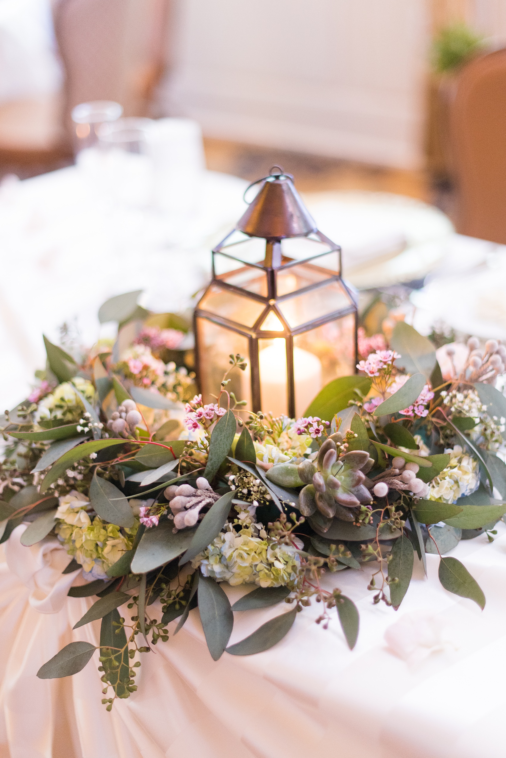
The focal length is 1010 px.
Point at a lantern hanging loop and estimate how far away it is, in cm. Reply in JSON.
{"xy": [266, 179], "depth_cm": 99.6}
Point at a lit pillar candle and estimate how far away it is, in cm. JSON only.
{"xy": [279, 378], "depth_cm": 102.1}
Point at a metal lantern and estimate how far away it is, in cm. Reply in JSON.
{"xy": [276, 307], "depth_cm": 98.9}
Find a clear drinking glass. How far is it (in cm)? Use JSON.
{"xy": [126, 160], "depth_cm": 151.2}
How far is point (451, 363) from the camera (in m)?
1.015
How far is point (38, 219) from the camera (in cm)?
167.7
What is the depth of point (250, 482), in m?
0.898
